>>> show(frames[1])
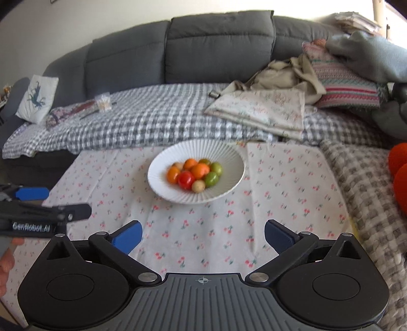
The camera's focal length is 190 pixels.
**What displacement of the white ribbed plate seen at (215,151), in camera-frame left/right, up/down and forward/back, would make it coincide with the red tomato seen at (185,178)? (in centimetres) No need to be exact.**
7 cm to the left; 7 cm down; 8 cm back.

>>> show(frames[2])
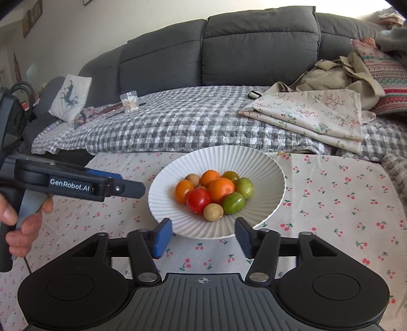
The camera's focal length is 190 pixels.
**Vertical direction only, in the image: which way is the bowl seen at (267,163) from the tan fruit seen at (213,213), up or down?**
Up.

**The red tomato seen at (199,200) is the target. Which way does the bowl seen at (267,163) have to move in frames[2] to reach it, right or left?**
Left.

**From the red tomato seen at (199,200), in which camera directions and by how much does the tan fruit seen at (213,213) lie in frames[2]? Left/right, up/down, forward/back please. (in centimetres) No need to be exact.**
2 cm to the right; 1 cm down; 1 cm back.

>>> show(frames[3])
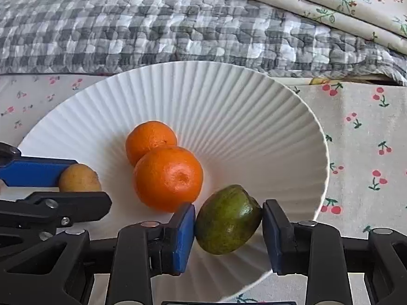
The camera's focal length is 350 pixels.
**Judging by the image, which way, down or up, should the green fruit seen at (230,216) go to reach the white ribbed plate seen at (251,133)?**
Up.

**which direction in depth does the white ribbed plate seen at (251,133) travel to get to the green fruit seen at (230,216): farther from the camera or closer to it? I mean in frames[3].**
Closer.

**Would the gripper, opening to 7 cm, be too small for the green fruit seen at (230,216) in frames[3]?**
No.

